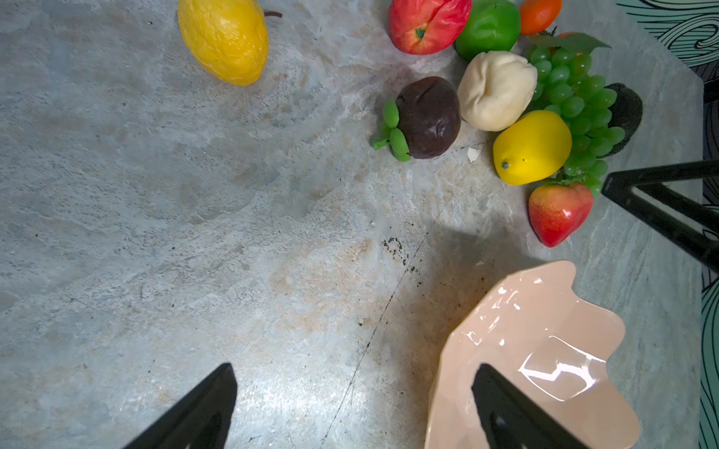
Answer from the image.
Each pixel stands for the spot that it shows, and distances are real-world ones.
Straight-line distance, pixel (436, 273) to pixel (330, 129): 16.4 centimetres.
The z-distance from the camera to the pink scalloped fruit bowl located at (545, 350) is 27.5 centimetres.
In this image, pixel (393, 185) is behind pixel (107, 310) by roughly 7.9 centimetres.
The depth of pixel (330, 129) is 22.1 centimetres.
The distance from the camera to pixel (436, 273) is 25.3 centimetres.
